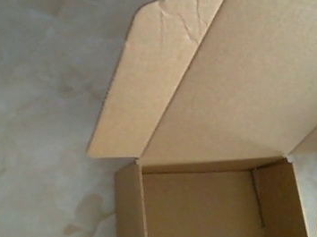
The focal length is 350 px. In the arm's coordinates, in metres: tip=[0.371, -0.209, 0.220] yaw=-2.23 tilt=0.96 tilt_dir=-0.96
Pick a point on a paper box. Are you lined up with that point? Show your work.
Paper box: pixel (264, 70)
Spot straight below the gripper: (37, 234)
Offset right in the picture ≈ 0.108 m
Offset up in the picture ≈ 0.094 m
Picture right, in the arm's axes = (cos(yaw), sin(yaw)) = (cos(-2.23), sin(-2.23)) = (-0.612, -0.790)
Picture up, in the arm's axes = (-sin(yaw), cos(yaw)) = (0.790, -0.612)
Move = offset right * picture right + offset up * picture up = 0.108 * (-0.612, -0.790) + 0.094 * (0.790, -0.612) = (0.008, -0.143) m
New position = tip + move = (0.371, -0.209) + (0.008, -0.143) = (0.379, -0.352) m
Length of the move = sqrt(0.008^2 + (-0.143)^2) = 0.143 m
Lined up (within 0.02 m)? 0.143 >= 0.02, so no
